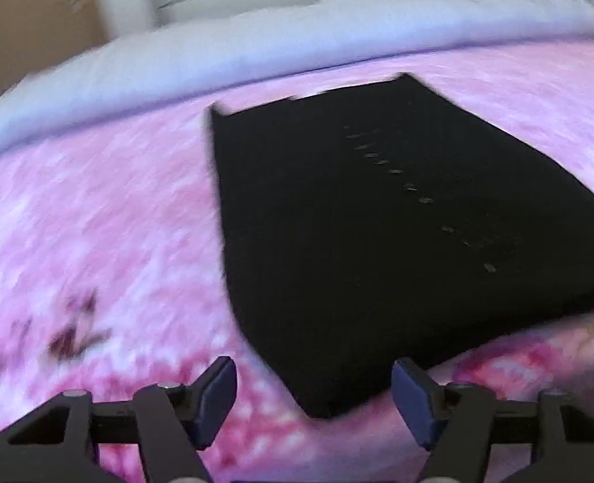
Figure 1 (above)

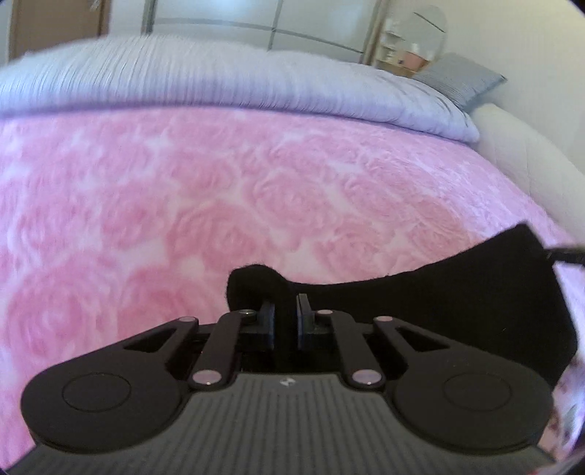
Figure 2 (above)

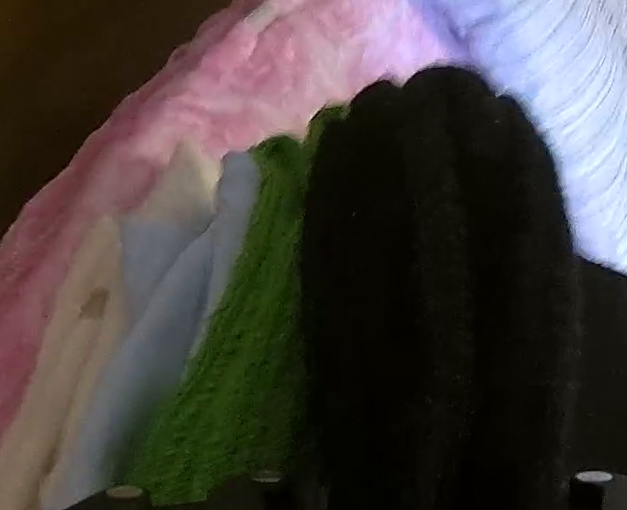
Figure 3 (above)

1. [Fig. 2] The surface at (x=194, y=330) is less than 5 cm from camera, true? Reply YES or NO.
NO
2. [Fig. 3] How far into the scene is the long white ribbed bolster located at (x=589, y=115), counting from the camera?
72.2 cm
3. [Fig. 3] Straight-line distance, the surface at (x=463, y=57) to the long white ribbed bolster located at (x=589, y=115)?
17.1 cm
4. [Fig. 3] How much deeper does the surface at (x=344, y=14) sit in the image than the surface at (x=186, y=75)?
15.7 cm
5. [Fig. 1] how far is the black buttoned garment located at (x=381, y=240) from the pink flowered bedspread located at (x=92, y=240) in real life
37.4 cm
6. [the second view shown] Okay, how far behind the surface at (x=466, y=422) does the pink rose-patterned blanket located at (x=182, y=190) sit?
30.5 cm
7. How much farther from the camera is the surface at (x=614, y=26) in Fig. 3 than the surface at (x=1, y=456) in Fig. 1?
79.5 cm
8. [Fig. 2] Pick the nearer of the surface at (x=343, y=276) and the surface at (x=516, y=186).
the surface at (x=343, y=276)
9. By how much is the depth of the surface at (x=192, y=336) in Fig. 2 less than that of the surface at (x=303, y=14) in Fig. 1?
102.1 cm
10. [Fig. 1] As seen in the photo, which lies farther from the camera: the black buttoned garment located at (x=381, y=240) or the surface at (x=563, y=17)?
the surface at (x=563, y=17)
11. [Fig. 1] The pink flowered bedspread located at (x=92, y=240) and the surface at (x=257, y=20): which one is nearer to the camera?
the pink flowered bedspread located at (x=92, y=240)
